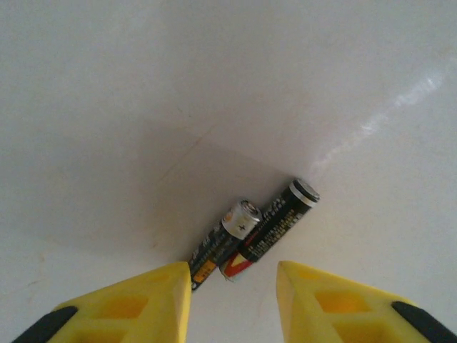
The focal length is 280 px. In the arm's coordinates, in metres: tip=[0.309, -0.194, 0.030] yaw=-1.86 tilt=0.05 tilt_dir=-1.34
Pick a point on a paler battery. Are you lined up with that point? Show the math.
Paler battery: pixel (232, 229)
Spot straight below the gripper: (233, 270)
Gap right in the picture ≈ 0.000 m
Gap up in the picture ≈ 0.017 m
Picture right, in the arm's axes = (cos(yaw), sin(yaw)) = (cos(-1.86), sin(-1.86)) = (-0.285, -0.958)
Picture up, in the arm's axes = (-sin(yaw), cos(yaw)) = (0.958, -0.285)
Move = gap right × picture right + gap up × picture up = 0.000 × (-0.285, -0.958) + 0.017 × (0.958, -0.285) = (0.016, -0.005) m
New position = tip + move = (0.309, -0.194) + (0.016, -0.005) = (0.325, -0.199) m
Length of the move = √(0.016² + (-0.005)²) = 0.017 m
Lined up (within 0.02 m)? 0.017 < 0.02, so yes
